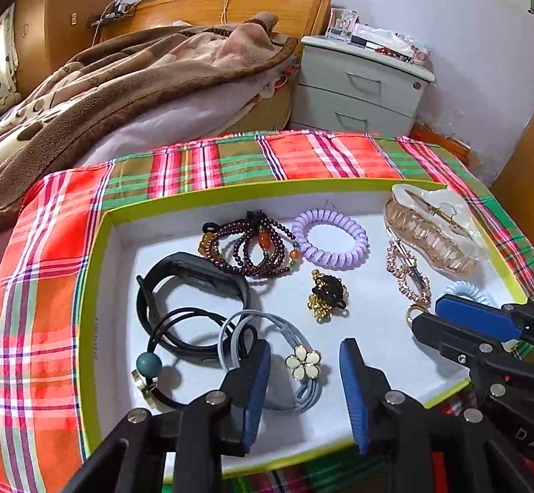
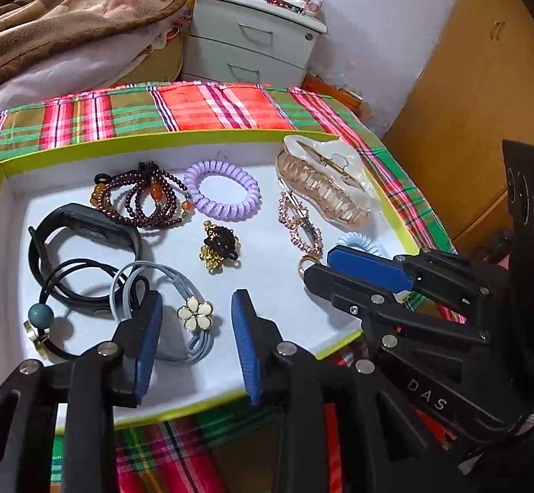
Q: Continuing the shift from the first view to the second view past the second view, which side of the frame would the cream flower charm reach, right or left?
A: left
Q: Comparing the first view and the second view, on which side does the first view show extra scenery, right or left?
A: left
